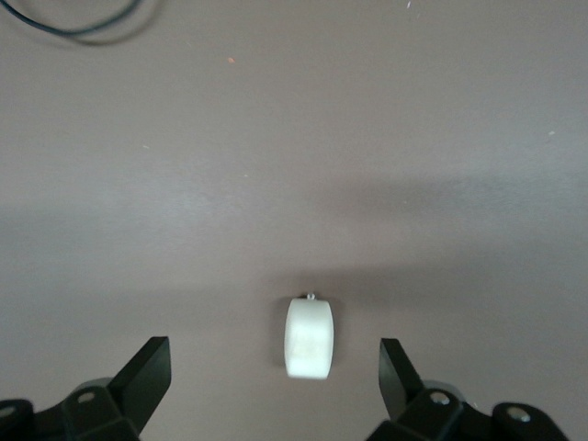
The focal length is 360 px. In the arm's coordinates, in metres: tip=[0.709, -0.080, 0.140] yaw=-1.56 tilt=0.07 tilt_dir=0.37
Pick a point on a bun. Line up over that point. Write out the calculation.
Bun: pixel (309, 336)
Spot straight below the gripper: (289, 293)
Gap right in the image ~ 0.016 m
Gap up in the image ~ -0.026 m
Image right, in the arm's axes = (cos(yaw), sin(yaw)) = (cos(-1.56), sin(-1.56)) = (0.011, -1.000)
Image up, in the arm's axes = (-sin(yaw), cos(yaw)) = (1.000, 0.011)
Move = gap right * image right + gap up * image up = 0.016 * (0.011, -1.000) + (-0.026) * (1.000, 0.011) = (-0.026, -0.016) m
Goal = tip + move = (0.709, -0.080) + (-0.026, -0.016) = (0.683, -0.096) m
Length of the move = sqrt((-0.026)**2 + (-0.016)**2) = 0.031 m
Lined up before moving (within 0.02 m)? 0.031 >= 0.02, so no
